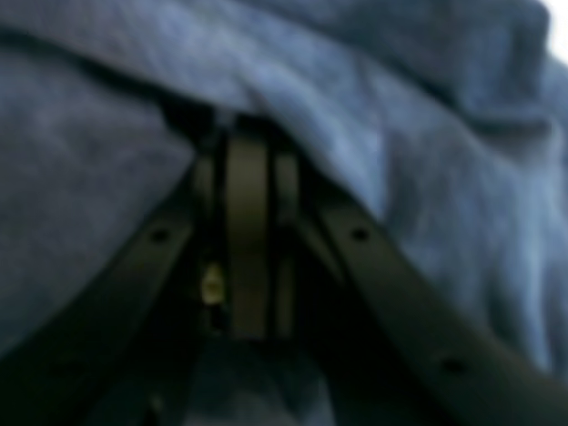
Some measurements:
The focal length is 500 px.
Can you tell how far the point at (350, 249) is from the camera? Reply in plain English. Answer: Somewhere near 8.0 cm.
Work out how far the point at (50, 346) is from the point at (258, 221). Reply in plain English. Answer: About 4.4 cm, straight-line.
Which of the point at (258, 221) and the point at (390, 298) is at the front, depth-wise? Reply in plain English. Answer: The point at (390, 298) is closer to the camera.
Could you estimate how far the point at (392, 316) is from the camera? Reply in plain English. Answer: Its depth is about 6.7 cm.
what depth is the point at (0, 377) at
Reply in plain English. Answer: Estimated at 5.4 cm.
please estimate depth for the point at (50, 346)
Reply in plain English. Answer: Somewhere near 6.0 cm.
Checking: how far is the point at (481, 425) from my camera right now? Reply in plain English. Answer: Estimated at 5.1 cm.
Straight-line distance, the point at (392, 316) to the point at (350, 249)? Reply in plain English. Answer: Around 1.6 cm, point to point.
